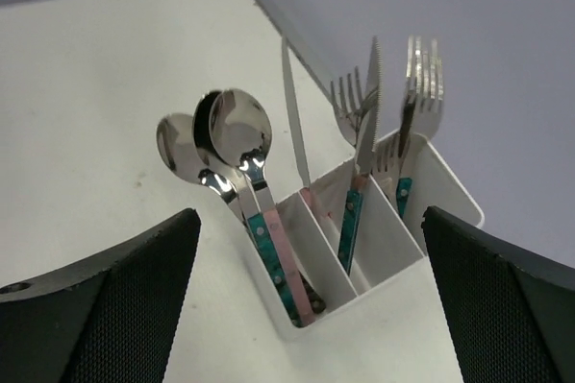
In a per-half count of items, which half's total, left or right, does the white compartmented holder near (387, 247) add to?
Right.
To fix the centring error on the white compartmented holder near (387, 247), should the camera be rotated left or right?
Right.
If someone wants the gripper to back off from the knife near (370, 107), which way, right or left, should they move it in the camera's view?
Left.
